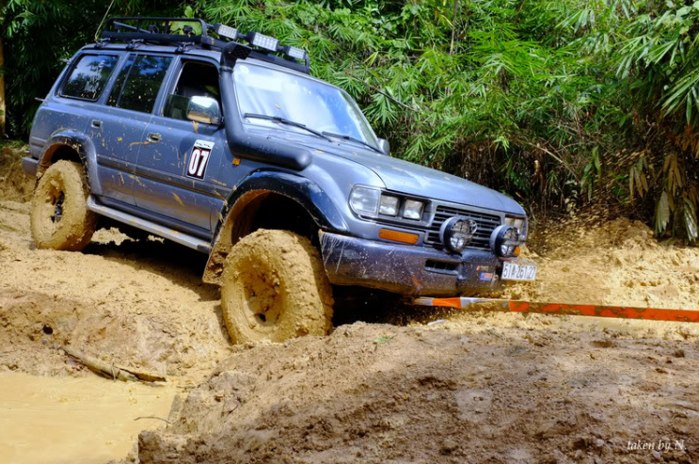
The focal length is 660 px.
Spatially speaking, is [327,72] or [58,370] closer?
[58,370]

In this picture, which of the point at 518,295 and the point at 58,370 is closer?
the point at 58,370

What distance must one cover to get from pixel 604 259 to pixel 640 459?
4612 millimetres

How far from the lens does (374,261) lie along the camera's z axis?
3.64 metres

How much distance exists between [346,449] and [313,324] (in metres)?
1.49

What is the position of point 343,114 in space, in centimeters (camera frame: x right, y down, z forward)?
(-4, -93, 523)

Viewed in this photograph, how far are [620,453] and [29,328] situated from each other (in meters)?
3.73

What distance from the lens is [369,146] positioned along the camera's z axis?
5144mm

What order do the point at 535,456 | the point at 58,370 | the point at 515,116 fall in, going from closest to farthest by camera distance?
1. the point at 535,456
2. the point at 58,370
3. the point at 515,116

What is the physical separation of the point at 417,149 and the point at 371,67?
1.71m

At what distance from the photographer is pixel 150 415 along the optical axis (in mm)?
3453

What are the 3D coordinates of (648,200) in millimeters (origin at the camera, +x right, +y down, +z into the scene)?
(3000, -311, 6646)

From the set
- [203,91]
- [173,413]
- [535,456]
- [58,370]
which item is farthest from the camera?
[203,91]

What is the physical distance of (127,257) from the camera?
592 cm

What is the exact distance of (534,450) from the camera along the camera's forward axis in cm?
205

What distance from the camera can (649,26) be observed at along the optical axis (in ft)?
19.4

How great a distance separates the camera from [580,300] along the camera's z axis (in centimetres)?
551

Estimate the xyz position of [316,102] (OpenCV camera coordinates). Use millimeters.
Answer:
(-252, -994, 5074)

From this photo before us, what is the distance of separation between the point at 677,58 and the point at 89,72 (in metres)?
5.14

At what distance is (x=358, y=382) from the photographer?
2713 millimetres

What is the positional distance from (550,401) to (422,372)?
56 centimetres

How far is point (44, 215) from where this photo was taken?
5.85 m

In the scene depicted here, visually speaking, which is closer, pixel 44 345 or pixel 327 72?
pixel 44 345
